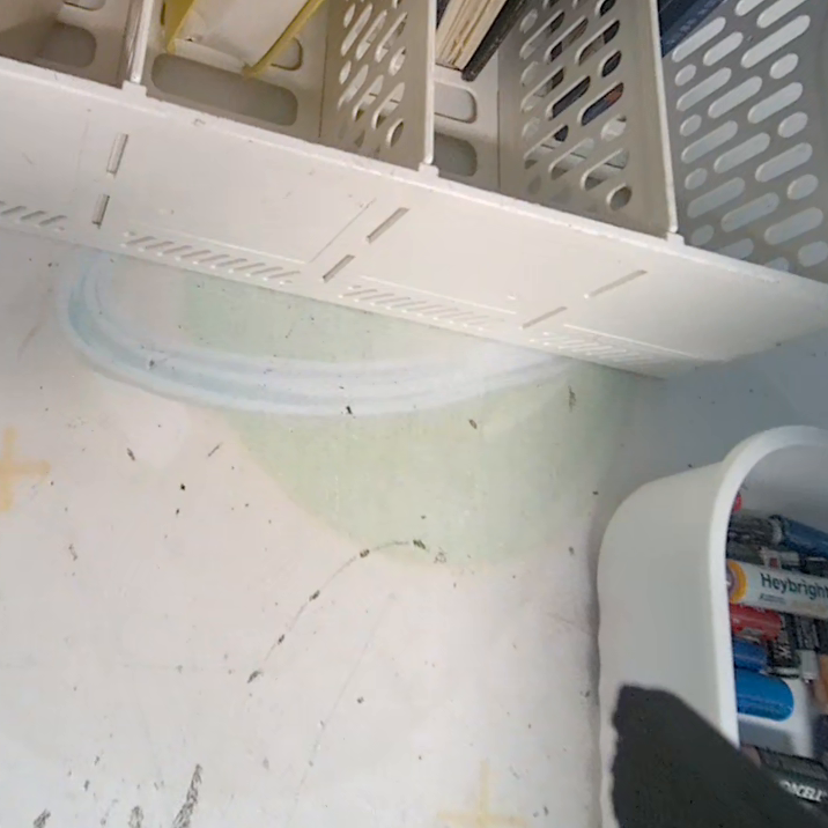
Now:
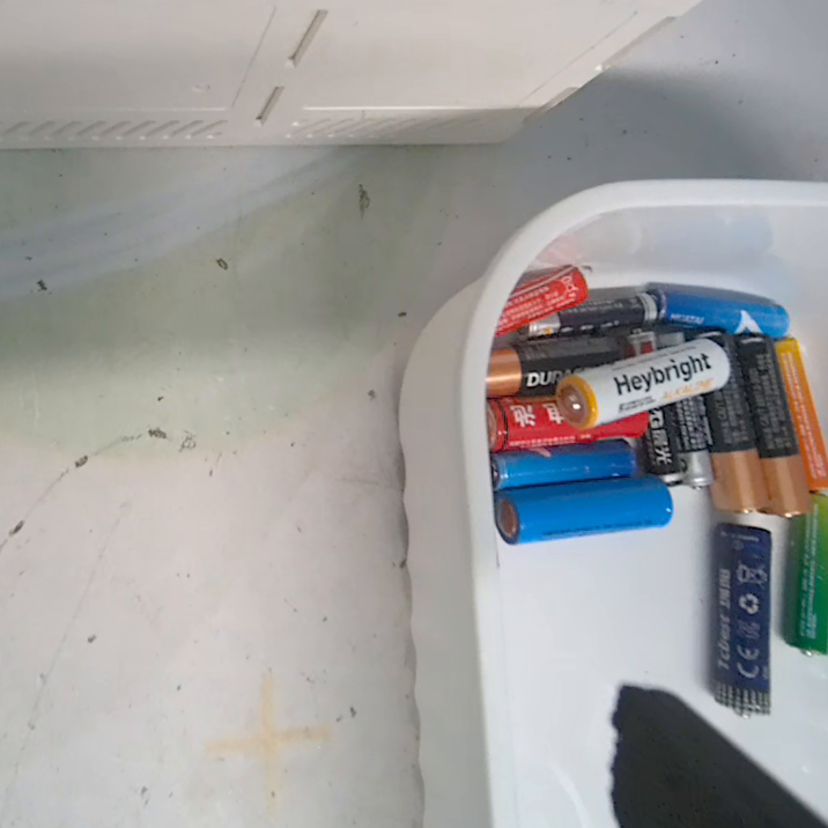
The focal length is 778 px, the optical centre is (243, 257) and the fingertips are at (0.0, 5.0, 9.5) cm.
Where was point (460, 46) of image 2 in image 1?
[704, 312]
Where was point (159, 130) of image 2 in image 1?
[452, 316]
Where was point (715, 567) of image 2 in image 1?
[819, 750]
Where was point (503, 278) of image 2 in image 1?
[732, 474]
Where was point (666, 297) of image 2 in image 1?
[787, 525]
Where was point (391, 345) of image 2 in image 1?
[587, 515]
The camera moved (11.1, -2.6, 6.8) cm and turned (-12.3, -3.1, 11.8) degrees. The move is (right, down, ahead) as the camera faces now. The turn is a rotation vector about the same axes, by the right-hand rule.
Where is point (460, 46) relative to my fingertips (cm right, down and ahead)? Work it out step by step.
Match in image 1: (704, 312)
Lens distortion: small
Without the rotation = (704, 312) rotated by (12.3, 3.1, -11.8) degrees = (757, 38)
Shift in x = 757 − 460 = 297 px
Pixels from centre = 757 − 243 = 514 px
Depth = (focal length × move right − pixels from centre × move ahead) / shift = (778 × 11.1 − 514 × 6.8) / 297 = (8635.8 − 3495.2) / 297 = 5140.6 / 297 = 17.3 cm
Right of the camera ≈ 4.8 cm
Down from the camera ≈ -4.4 cm
From the fingertips = (right, down, depth) − fingertips = (4.8, -4.4, 17.3) − (0.0, 5.0, 9.5) = (4.8, -9.4, 7.8) cm
Between the fingers? no
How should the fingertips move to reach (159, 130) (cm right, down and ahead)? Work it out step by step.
Match in image 1: (452, 316)
Lens distortion: small
Without the rotation = (452, 316) rotated by (12.3, 3.1, -11.8) degrees = (491, 99)
Shift in x = 491 − 159 = 332 px
Pixels from centre = 491 − 243 = 248 px
Depth = (focal length × move right − pixels from centre × move ahead) / shift = (778 × 11.1 − 248 × 6.8) / 332 = (8635.8 − 1686.4) / 332 = 6949.4 / 332 = 20.9 cm
Right of the camera ≈ -2.3 cm
Down from the camera ≈ -3.2 cm
From the fingertips = (right, down, depth) − fingertips = (-2.3, -3.2, 20.9) − (0.0, 5.0, 9.5) = (-2.3, -8.2, 11.4) cm
Between the fingers? no
